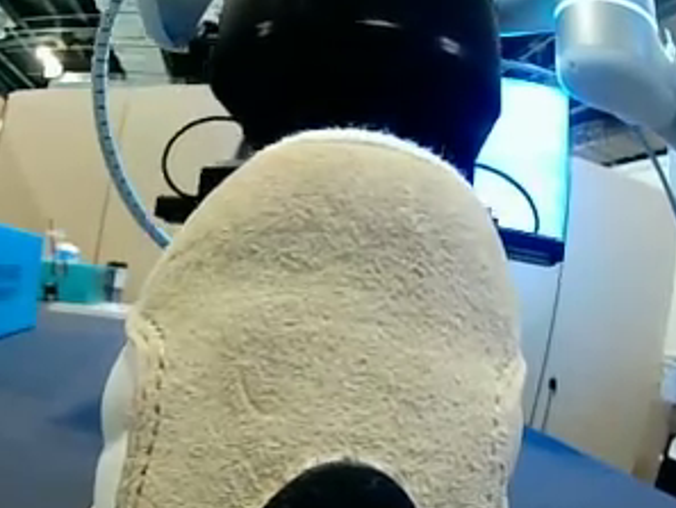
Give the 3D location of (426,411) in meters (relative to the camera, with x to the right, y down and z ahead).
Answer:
(0.014, 0.023, 0.068)

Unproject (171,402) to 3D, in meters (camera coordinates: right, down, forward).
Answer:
(-0.024, 0.021, 0.065)

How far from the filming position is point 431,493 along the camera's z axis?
0.209 ft

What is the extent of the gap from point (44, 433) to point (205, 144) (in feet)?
7.49

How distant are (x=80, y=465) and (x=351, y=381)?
0.684 ft

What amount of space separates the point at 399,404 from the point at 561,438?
2.67 meters

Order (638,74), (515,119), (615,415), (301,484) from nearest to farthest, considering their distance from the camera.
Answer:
(301,484), (638,74), (515,119), (615,415)

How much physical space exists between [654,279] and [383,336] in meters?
2.92

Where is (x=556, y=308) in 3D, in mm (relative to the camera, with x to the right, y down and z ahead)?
(1139, 232, 2321)

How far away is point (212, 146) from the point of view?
2360 millimetres

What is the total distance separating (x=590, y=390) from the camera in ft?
7.52

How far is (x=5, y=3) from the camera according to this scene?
11.507 ft

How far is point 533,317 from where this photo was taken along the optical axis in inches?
91.09

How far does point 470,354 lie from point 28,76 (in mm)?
6107

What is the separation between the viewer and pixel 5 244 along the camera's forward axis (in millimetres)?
484

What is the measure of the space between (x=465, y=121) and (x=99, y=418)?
299mm

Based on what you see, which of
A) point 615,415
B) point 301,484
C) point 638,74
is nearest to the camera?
point 301,484

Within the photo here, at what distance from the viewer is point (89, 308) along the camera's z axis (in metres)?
1.58

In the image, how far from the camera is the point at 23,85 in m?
4.55

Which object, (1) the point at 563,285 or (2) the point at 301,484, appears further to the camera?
(1) the point at 563,285

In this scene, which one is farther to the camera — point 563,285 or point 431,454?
point 563,285

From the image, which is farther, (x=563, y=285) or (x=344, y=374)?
(x=563, y=285)

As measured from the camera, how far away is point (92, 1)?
373.7 cm
